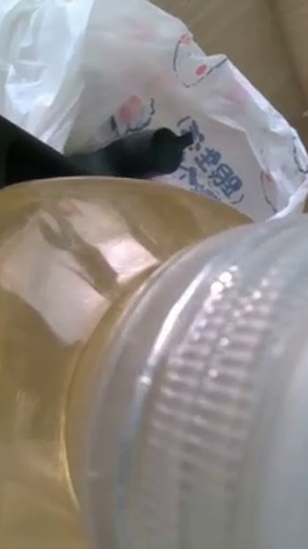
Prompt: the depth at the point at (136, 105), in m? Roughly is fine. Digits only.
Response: 0.45

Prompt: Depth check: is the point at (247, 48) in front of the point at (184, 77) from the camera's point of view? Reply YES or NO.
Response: NO

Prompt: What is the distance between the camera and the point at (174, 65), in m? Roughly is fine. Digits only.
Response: 0.43

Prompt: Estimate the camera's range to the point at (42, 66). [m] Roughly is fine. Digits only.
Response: 0.31

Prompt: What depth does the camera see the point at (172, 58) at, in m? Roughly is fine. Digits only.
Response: 0.42

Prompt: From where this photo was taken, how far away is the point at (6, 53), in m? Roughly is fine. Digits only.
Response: 0.32

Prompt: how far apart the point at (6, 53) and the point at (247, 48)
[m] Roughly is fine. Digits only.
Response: 0.40

